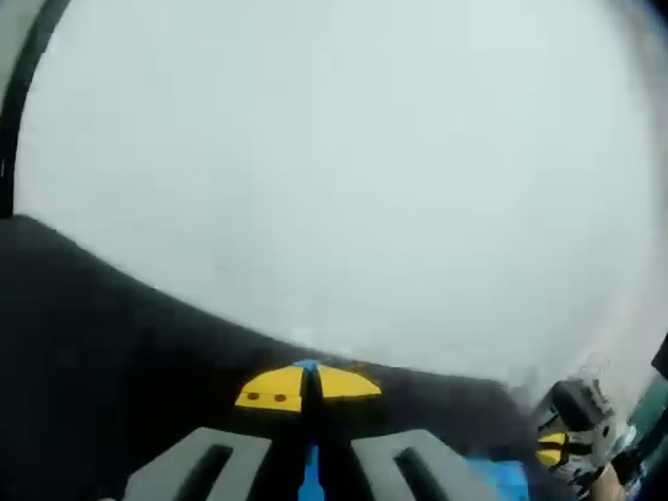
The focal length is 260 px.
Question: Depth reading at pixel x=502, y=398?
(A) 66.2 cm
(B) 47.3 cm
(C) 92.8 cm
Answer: (B) 47.3 cm

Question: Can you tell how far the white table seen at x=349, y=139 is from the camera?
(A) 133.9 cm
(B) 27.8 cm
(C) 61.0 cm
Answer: (B) 27.8 cm

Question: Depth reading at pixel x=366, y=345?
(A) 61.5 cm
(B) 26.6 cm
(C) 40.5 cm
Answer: (C) 40.5 cm

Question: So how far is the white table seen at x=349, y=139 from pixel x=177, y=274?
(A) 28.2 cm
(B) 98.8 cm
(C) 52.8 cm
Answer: (A) 28.2 cm

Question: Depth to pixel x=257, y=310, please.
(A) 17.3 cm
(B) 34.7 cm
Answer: (B) 34.7 cm

